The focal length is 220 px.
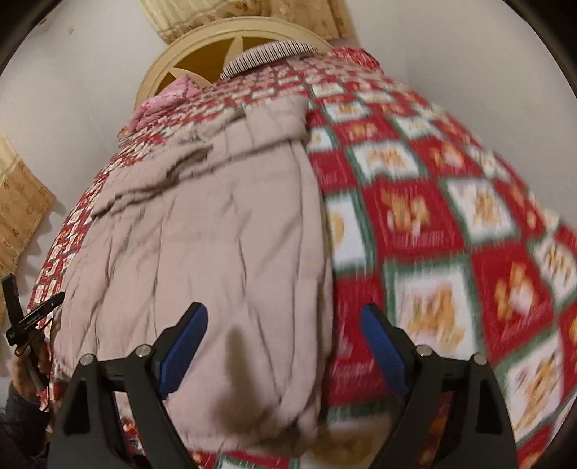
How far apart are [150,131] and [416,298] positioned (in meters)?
1.274

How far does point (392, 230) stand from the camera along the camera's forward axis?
0.171 meters

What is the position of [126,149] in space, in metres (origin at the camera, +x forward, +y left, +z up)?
(0.922, 0.876, 0.538)

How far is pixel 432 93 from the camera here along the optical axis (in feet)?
3.433

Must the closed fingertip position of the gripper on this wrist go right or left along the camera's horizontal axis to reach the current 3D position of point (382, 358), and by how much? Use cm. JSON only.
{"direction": "right", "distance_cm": 4.0}

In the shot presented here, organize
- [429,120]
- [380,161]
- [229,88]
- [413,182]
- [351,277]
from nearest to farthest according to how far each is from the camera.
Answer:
[351,277] → [413,182] → [380,161] → [429,120] → [229,88]

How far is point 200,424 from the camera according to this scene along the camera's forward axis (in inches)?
3.82

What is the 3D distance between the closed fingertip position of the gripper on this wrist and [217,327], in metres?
0.046

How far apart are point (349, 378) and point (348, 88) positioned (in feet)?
1.967

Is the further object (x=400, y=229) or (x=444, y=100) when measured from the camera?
(x=444, y=100)

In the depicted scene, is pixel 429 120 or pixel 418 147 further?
pixel 429 120

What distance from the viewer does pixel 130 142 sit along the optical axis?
101.1 cm

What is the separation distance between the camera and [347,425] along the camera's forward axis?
96 mm

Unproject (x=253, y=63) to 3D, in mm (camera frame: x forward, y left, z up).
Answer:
(1027, 184, 1140)

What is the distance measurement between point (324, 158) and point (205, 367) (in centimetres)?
25.5

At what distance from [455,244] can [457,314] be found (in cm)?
6.2

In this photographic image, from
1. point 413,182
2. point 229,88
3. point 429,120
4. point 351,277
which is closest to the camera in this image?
point 351,277

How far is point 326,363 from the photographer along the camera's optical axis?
0.125m

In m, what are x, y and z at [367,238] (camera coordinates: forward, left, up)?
(0.174, -0.070, 0.006)

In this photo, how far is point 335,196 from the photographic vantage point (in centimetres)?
21.3

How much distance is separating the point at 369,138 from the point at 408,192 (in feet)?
0.408

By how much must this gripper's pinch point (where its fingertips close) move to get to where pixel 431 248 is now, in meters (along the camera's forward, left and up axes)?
(0.021, -0.119, 0.034)

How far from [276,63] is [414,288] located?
1.489 meters

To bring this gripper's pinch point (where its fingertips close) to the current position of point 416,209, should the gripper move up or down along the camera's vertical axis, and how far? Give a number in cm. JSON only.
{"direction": "up", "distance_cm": 7.0}

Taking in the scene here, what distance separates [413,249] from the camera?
0.507 feet

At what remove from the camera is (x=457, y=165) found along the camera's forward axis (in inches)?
7.75

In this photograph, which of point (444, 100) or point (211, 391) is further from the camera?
point (444, 100)
